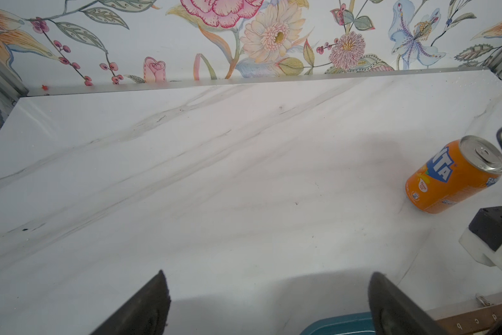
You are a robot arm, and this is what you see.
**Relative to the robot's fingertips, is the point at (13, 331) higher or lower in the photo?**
lower

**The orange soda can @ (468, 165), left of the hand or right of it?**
right

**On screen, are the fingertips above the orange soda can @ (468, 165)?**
no

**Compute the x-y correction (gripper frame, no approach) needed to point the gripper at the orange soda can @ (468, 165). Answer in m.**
right: 0.25, down: 0.03

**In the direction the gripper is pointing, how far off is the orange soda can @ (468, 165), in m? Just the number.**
0.17

